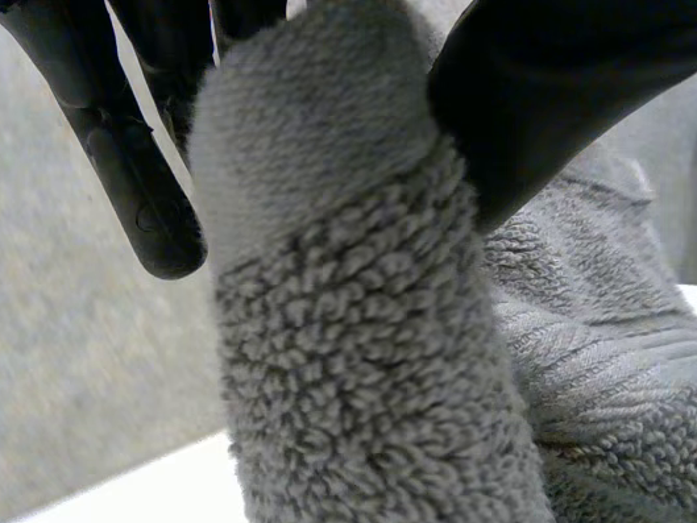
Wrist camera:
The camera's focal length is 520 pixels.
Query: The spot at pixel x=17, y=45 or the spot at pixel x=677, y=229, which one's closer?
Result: spot at pixel x=17, y=45
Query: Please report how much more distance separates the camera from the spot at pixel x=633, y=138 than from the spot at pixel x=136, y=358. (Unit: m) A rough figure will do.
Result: 0.50
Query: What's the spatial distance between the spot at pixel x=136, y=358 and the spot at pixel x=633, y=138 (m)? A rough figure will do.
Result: 1.04
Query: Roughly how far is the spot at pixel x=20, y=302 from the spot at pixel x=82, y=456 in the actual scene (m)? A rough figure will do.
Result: 0.19
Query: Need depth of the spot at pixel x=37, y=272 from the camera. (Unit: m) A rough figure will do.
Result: 0.54
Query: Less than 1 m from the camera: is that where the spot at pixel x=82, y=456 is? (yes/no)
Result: Yes.
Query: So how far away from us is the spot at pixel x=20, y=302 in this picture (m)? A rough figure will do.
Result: 0.53
